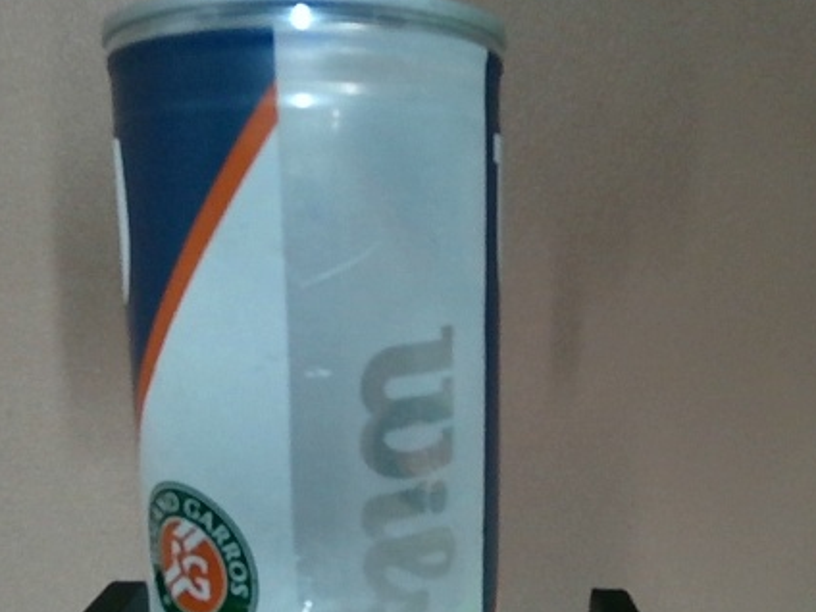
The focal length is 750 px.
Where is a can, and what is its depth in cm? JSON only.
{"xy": [308, 399], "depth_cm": 11.9}
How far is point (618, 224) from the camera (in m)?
0.198
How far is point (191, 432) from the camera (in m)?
0.124
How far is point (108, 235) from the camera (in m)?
0.183
